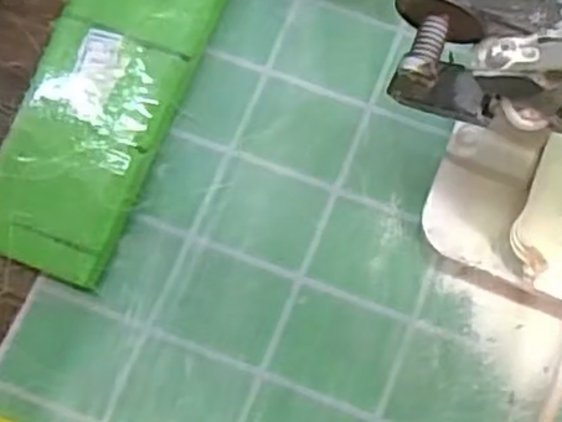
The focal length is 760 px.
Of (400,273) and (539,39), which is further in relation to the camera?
(400,273)

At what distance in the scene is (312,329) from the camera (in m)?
0.306

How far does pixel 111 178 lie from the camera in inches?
12.52

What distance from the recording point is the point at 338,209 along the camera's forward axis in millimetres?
315

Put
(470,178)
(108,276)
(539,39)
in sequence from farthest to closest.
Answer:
(108,276) → (470,178) → (539,39)

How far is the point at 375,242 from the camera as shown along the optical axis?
1.014ft

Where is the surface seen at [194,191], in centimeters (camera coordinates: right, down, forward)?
(-3.5, -0.8, 32.1)

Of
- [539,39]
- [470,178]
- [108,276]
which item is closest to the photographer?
[539,39]

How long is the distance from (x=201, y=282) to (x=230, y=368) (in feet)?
0.115

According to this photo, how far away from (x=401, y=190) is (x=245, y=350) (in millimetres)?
88

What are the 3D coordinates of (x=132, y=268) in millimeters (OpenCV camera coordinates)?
(-58, 22, 319)

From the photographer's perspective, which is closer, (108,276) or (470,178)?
(470,178)

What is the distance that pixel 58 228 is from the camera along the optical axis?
0.317 metres

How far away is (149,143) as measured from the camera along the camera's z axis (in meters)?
0.319

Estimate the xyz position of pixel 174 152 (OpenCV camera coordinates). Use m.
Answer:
(-0.043, -0.025, 0.325)

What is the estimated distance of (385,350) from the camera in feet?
0.983

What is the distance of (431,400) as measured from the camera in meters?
0.295

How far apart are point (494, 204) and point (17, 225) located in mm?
186

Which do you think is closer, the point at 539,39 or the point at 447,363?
the point at 539,39

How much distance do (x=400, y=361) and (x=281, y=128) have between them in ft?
0.351

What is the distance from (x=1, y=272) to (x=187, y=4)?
130 millimetres

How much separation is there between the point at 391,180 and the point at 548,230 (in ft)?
0.222

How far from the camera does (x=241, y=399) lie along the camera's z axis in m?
0.305
